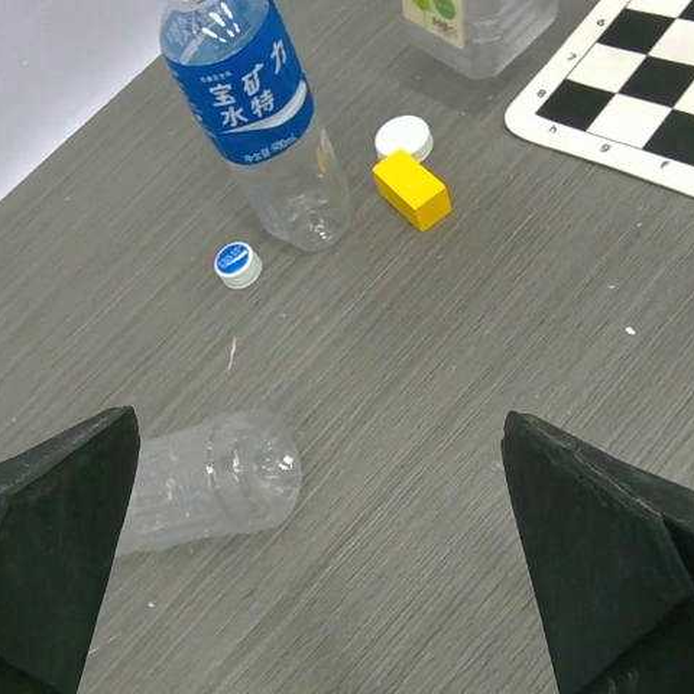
Going by the picture, should the bluish-white cap located at (237, 263) be shifted right or left to make it more off-centre? Answer: Left
With equal real widths, which would appear wider in the image: the bottle located at (224, 42) or the bluish-white cap located at (237, 263)? Answer: The bottle
If the bluish-white cap located at (237, 263) were shoved to the left across the picture, would it head toward the middle or the edge? Answer: The edge
If the image were displayed upside down on a monitor, which of the bluish-white cap located at (237, 263) or the bottle located at (224, 42) would a viewer see further up the screen? Answer: The bluish-white cap
